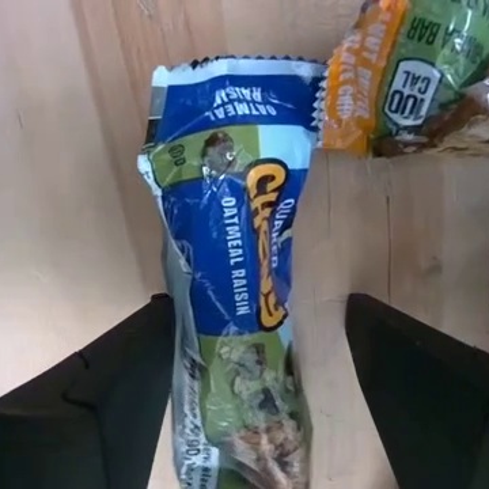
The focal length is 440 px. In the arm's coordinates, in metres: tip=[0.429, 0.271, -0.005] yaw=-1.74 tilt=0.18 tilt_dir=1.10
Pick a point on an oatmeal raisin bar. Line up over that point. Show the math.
Oatmeal raisin bar: pixel (234, 258)
Where the gripper would land: (274, 316)
Error right in the picture: about -0.005 m
Error up in the picture: about 0.025 m
Picture right, in the arm's axes = (cos(yaw), sin(yaw)) = (cos(-1.74), sin(-1.74)) = (-0.168, -0.986)
Picture up, in the arm's axes = (-sin(yaw), cos(yaw)) = (0.986, -0.168)
Move = error right * picture right + error up * picture up = -0.005 * (-0.168, -0.986) + 0.025 * (0.986, -0.168) = (0.025, 0.001) m
Goal = tip + move = (0.429, 0.271) + (0.025, 0.001) = (0.454, 0.272) m
Length of the move = sqrt(0.025^2 + 0.001^2) = 0.025 m
Lined up already (within 0.02 m)? 0.025 >= 0.02, so no
